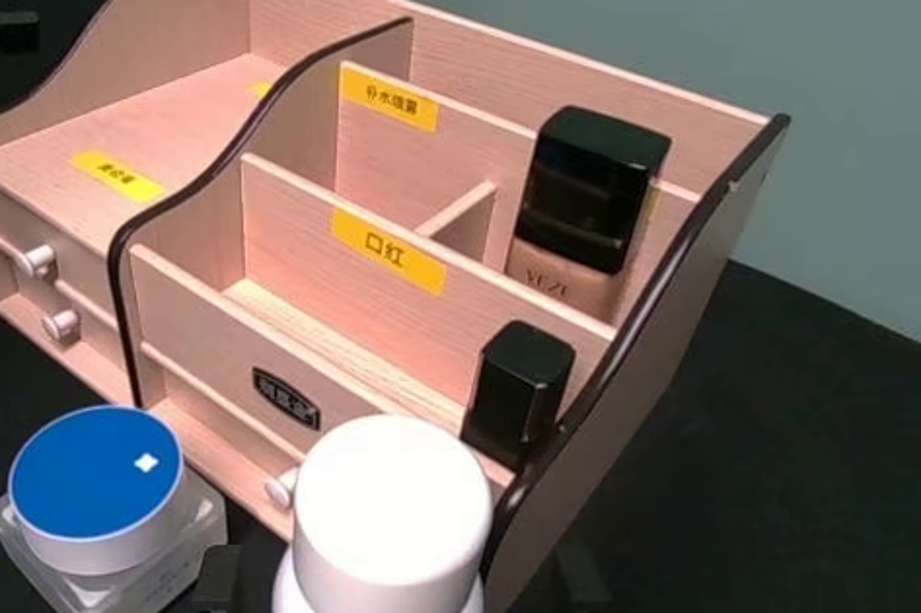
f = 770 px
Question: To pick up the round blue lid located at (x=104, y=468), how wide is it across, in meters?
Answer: 0.051 m

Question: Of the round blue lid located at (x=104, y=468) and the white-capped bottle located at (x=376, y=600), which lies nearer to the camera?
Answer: the white-capped bottle

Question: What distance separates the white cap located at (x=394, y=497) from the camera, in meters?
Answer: 0.134 m

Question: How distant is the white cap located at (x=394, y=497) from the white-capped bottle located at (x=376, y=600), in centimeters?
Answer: 1.7 cm

